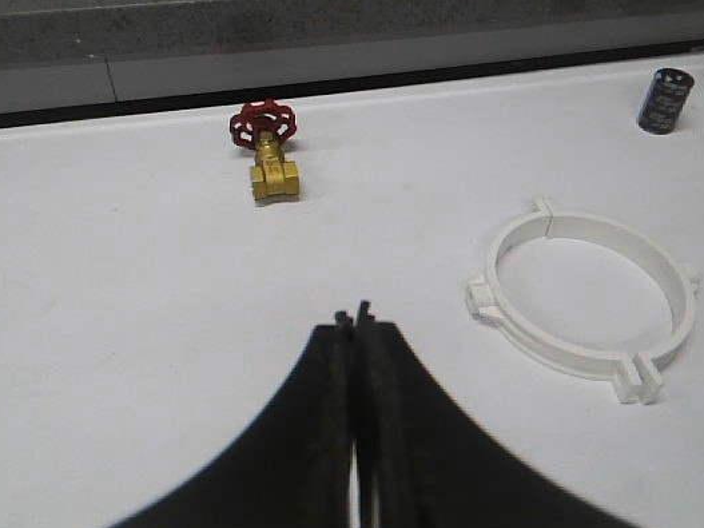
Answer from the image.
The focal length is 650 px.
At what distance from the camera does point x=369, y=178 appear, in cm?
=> Somewhere near 50.2 cm.
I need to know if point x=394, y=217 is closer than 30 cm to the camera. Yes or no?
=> No.
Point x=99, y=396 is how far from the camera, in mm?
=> Roughly 370 mm.
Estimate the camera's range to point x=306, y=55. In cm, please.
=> Somewhere near 55.1 cm.
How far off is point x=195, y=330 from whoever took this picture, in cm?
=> It's 40.1 cm away.
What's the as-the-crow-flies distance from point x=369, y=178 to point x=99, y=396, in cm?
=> Roughly 24.5 cm.
